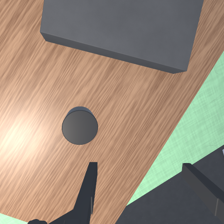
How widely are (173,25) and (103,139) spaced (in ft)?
0.681

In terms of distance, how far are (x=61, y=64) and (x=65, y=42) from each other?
0.110ft

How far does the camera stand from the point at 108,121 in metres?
0.245

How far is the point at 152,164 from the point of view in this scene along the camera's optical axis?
0.905ft

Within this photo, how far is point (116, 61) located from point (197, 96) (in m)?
0.172

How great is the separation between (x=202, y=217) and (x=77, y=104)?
2048 mm

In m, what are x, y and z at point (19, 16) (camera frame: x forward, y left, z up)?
(0.195, 0.130, 0.133)

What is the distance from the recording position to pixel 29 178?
0.744ft

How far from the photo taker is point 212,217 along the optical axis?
1.601m

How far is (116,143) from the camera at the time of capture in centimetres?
25.3

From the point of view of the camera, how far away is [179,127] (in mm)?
278

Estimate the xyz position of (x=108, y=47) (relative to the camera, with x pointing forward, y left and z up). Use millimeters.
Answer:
(194, 6, 88)

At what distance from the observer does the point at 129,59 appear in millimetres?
220

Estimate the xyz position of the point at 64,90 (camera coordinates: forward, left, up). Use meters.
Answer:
(0.221, 0.076, 0.034)

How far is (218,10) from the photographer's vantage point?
26.3 cm

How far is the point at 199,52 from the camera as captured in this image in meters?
0.266

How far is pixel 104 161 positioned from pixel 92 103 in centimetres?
10.4

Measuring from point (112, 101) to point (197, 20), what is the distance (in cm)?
17.9
